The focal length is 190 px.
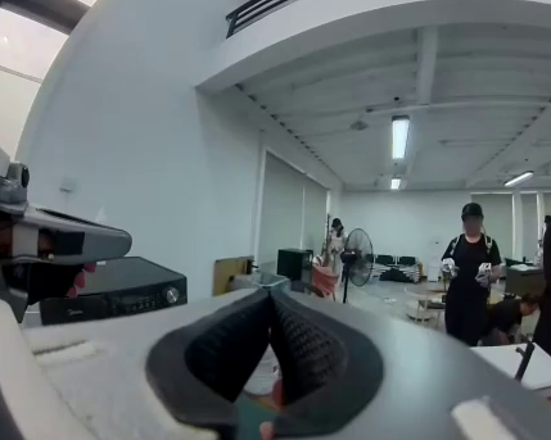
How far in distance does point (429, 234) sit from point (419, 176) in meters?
1.54

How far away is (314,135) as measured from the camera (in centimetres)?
292.2

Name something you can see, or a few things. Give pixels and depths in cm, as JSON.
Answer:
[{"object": "washing machine", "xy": [109, 289], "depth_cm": 53.5}]

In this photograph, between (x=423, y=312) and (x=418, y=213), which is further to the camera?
(x=418, y=213)

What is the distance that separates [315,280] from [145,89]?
3515 mm

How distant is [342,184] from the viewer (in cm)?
530.0

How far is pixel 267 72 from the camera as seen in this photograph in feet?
5.30

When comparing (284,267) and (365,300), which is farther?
(365,300)

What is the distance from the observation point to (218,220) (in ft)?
6.47

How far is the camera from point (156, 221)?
54.83 inches

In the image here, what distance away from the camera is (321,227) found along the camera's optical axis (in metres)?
5.13

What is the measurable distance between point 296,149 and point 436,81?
7.260 feet

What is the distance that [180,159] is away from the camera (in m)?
1.53

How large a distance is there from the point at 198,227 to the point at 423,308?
126.22 inches

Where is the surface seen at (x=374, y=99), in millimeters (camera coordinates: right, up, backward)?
(1137, 1346, -1810)

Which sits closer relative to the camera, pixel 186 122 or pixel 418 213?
pixel 186 122

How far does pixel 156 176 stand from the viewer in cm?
135.6

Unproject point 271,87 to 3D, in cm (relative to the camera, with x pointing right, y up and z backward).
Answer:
(-4.0, 145.7, -185.0)
